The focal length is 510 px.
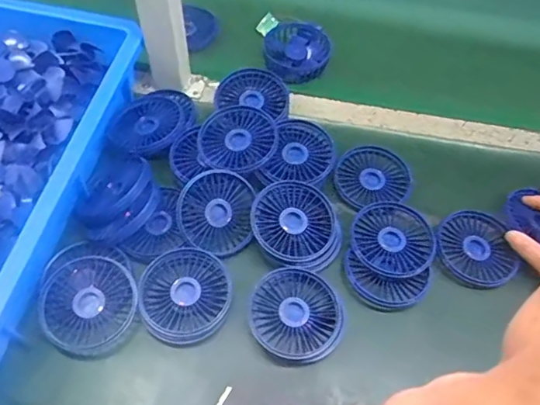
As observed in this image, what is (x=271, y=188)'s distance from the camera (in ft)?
1.79

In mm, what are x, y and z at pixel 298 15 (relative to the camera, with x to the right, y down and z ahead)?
(44, -289, 790)

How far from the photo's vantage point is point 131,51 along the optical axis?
582mm

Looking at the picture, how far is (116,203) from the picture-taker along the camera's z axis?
535 mm

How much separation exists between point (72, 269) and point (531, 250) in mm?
464

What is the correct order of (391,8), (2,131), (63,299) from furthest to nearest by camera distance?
(391,8) → (2,131) → (63,299)

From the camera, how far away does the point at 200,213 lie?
53.6 cm

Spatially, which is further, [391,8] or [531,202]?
[391,8]

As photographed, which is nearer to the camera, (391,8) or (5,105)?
(5,105)

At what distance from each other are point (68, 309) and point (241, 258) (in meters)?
0.17

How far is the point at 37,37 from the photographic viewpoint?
1.995 ft

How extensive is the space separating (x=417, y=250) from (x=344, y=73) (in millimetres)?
424

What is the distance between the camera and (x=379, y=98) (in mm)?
886

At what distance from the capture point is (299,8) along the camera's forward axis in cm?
78.9

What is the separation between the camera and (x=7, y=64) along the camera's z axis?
1.956 ft

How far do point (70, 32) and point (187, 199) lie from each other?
0.25 metres

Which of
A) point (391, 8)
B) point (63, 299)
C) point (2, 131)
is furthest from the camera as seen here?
point (391, 8)

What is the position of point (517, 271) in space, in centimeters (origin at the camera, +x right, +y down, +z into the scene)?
(25.5, 7.1, 52.7)

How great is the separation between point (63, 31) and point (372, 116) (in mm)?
382

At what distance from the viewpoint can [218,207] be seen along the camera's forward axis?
21.11 inches

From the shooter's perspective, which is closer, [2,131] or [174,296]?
[174,296]

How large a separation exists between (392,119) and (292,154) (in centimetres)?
15.5

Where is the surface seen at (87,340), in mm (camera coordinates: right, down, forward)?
(-171, 129, 478)
